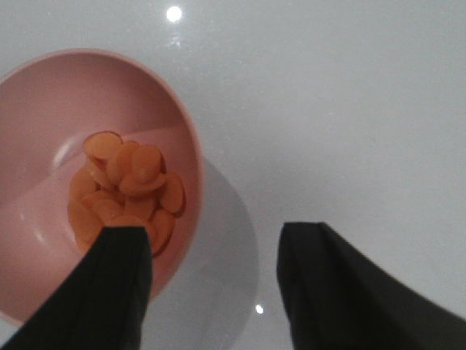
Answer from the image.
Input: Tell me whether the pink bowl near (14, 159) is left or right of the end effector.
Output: Left
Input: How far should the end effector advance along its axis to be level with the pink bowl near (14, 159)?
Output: 10.5 cm
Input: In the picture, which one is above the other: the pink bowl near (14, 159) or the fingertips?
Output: The pink bowl near (14, 159)
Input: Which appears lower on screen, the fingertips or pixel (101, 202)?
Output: The fingertips
